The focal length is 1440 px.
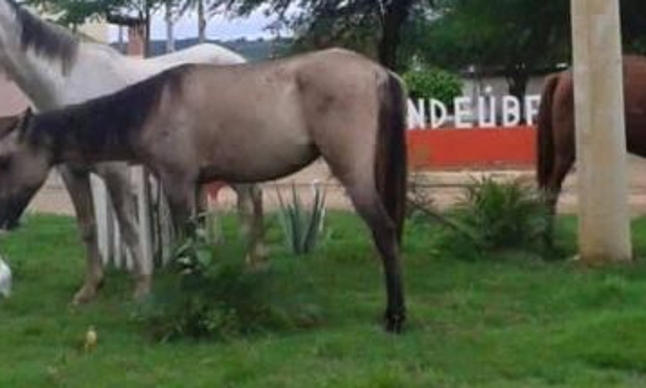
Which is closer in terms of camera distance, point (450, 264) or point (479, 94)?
point (450, 264)

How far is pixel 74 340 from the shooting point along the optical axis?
7.31 metres

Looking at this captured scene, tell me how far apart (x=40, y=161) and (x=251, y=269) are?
50.9 inches

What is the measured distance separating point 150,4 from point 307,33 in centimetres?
581

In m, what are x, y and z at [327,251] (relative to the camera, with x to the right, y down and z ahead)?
(0.03, 0.41, 10.28)

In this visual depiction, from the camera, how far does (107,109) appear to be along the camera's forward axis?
304 inches

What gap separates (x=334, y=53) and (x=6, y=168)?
1.93m

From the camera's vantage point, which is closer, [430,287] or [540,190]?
[430,287]

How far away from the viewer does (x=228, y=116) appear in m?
7.55

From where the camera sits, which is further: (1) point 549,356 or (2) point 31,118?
(2) point 31,118

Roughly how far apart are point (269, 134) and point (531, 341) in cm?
172

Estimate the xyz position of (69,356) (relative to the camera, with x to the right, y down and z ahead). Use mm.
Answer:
(-1209, 774, 6904)

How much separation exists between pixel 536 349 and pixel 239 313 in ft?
4.90

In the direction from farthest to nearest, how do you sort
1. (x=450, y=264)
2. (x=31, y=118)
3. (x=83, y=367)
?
(x=450, y=264), (x=31, y=118), (x=83, y=367)

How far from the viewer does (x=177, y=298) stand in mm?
7201

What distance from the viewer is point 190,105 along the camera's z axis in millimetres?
7597

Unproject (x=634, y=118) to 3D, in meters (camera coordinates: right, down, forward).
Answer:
(2.04, -0.50, 9.45)

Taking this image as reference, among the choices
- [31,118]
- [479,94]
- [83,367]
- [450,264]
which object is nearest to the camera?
[83,367]

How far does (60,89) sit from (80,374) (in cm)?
287

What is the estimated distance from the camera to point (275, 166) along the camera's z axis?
7577 mm

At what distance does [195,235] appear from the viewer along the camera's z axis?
24.2 ft

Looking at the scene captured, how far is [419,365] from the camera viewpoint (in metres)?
6.54

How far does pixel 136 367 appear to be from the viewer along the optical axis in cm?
660
